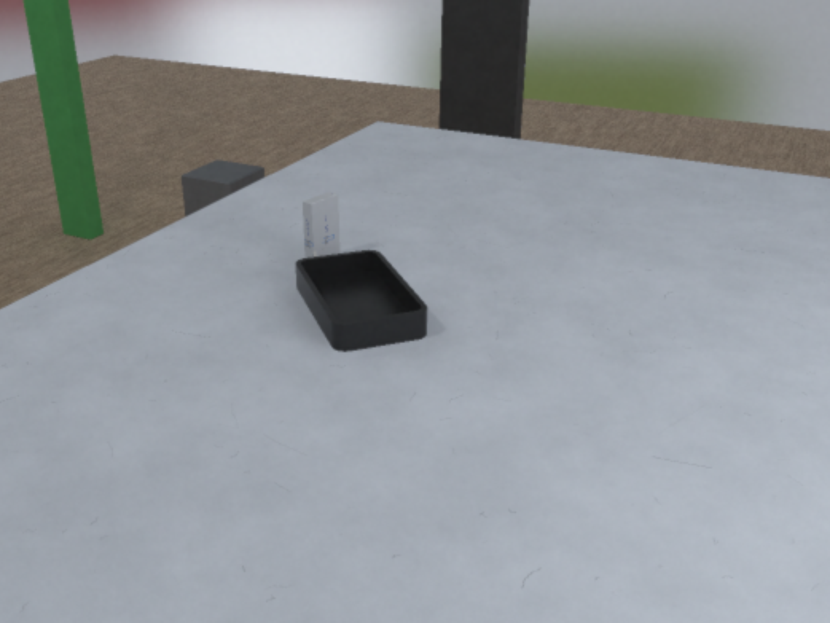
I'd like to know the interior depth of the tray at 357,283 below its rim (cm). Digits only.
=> 1.8
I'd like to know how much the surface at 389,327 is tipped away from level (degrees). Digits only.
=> 89
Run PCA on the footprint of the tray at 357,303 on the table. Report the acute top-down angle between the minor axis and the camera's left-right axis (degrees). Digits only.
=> 21
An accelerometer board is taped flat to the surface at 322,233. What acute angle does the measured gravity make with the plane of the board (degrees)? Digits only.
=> 0
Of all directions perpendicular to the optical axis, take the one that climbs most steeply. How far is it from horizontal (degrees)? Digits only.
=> 63
